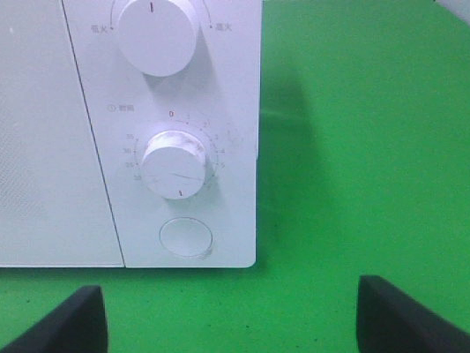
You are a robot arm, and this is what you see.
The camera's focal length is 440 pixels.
Along the gripper's own axes, the white microwave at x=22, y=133 is offset from the fingertips by 11.3 centimetres left, 1.5 centimetres up and 15.0 centimetres forward.
